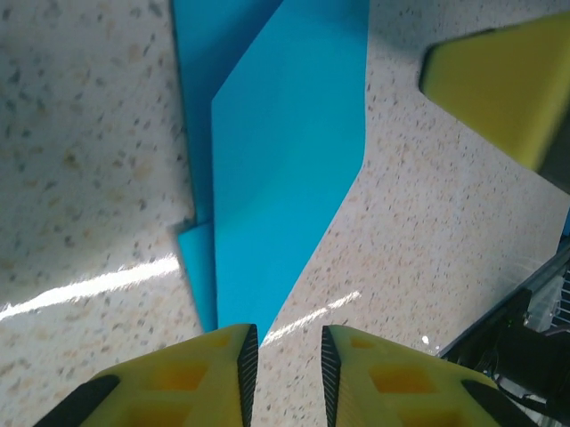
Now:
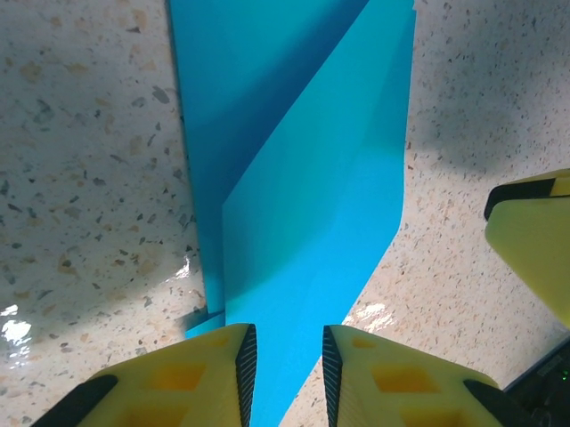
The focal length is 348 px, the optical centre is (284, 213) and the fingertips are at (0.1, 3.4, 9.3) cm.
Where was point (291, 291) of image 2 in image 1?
[270, 210]
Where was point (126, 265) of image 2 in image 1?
[124, 167]
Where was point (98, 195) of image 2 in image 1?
[100, 95]
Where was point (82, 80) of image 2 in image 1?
out of view
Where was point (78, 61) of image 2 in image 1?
out of view
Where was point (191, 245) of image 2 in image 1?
[181, 154]
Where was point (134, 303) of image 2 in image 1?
[131, 206]
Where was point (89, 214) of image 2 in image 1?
[92, 112]
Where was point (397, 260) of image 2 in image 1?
[362, 195]
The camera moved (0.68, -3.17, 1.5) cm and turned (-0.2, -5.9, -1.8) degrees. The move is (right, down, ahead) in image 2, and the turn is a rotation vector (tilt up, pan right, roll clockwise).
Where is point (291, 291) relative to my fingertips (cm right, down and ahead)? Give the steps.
In image 1: (270, 210)
Lens distortion: small
Corrected for the turn = (270, 210) rotated by (0.2, 5.9, 1.8) degrees = (306, 209)
Parallax in y = 209 − 291 = -82 px
Pixels from centre = 209 − 213 = -4 px
Depth = (focal length × move down − pixels from centre × move ahead) ÷ parallax = (348 × (-3.17) − (-4) × 1.5) ÷ (-82) = (-1103.16 − (-6)) ÷ (-82) = -1097.16 ÷ (-82) = 13.4 cm
Right of the camera = (x − centre x) × depth ÷ focal length = (291 − 284) × 13.4 ÷ 348 = 0.3 cm
Down from the camera = (y − centre y) × depth ÷ focal length = (291 − 213) × 13.4 ÷ 348 = 3.0 cm
Offset = (right, down, depth) − fingertips = (0.3, 3.0, 13.4) − (0.1, 3.4, 9.3) = (0.2, -0.4, 4.1) cm
Between the fingers? no
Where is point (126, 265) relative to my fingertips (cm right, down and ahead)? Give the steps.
In image 1: (124, 167)
Lens distortion: small
Corrected for the turn = (124, 167) rotated by (0.2, 5.9, 1.8) degrees = (167, 163)
Parallax in y = 163 − 265 = -102 px
Pixels from centre = 163 − 213 = -50 px
Depth = (focal length × move down − pixels from centre × move ahead) ÷ parallax = (348 × (-3.17) − (-50) × 1.5) ÷ (-102) = (-1103.16 − (-75)) ÷ (-102) = -1028.16 ÷ (-102) = 10.1 cm
Right of the camera = (x − centre x) × depth ÷ focal length = (126 − 284) × 10.1 ÷ 348 = -4.6 cm
Down from the camera = (y − centre y) × depth ÷ focal length = (265 − 213) × 10.1 ÷ 348 = 1.5 cm
Offset = (right, down, depth) − fingertips = (-4.6, 1.5, 10.1) − (0.1, 3.4, 9.3) = (-4.7, -1.9, 0.8) cm
Between the fingers? maybe
